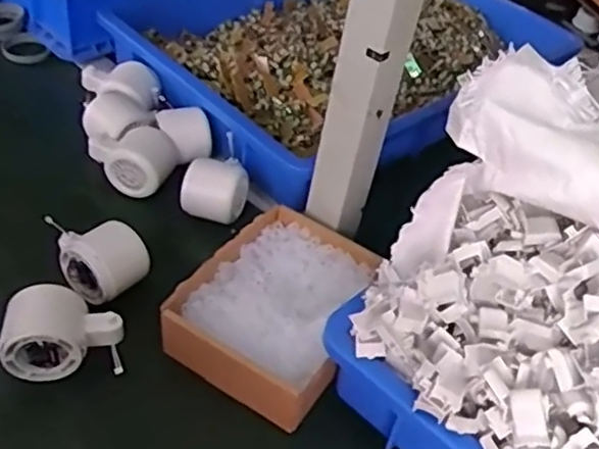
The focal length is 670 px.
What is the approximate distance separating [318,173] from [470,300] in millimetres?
193

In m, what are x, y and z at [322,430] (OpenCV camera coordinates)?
(0.019, 0.162, 0.529)

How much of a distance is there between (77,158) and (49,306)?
0.22 meters

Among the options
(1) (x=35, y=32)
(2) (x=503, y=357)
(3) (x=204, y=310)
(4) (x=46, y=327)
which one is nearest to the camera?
(2) (x=503, y=357)

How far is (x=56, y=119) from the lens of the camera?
73.0 cm

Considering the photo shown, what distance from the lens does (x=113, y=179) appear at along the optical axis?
68.0 cm

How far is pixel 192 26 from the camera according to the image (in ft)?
3.00

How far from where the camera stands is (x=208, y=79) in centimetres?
77.0

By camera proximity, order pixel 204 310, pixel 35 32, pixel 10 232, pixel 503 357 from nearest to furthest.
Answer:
pixel 503 357 < pixel 204 310 < pixel 10 232 < pixel 35 32

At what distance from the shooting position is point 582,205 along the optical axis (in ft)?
1.36

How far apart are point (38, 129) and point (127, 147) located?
0.12 metres

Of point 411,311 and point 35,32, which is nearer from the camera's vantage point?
point 411,311

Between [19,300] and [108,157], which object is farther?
[108,157]

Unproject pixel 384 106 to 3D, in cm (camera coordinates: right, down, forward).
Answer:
(7.0, -9.7, 55.0)

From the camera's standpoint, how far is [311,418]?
1.744 ft

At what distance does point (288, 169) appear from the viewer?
64.2cm

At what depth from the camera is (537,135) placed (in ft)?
1.41

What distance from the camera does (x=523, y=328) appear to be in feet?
1.46

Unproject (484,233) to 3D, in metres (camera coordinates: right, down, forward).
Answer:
(0.140, 0.007, 0.501)

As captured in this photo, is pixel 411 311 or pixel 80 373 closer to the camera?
pixel 411 311

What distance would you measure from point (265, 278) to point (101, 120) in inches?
10.21

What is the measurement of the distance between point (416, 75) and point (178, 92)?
325 millimetres

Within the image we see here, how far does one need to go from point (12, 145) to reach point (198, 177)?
201mm
